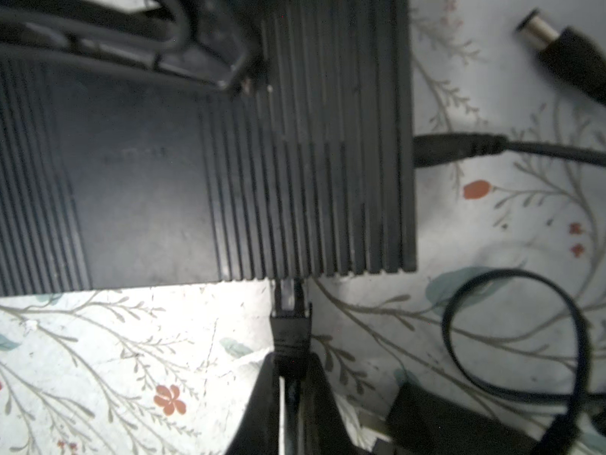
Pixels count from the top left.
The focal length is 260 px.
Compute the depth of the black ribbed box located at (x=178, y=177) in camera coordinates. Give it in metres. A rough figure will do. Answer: about 0.06 m
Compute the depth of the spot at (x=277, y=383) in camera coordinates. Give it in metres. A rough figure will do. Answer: about 0.08 m
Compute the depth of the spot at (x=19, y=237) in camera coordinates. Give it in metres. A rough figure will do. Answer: about 0.06 m
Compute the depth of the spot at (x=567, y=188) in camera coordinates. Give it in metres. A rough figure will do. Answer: about 0.08 m
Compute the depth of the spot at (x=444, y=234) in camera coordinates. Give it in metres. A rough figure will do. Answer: about 0.09 m
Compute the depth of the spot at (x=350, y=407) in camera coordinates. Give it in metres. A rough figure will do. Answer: about 0.10 m
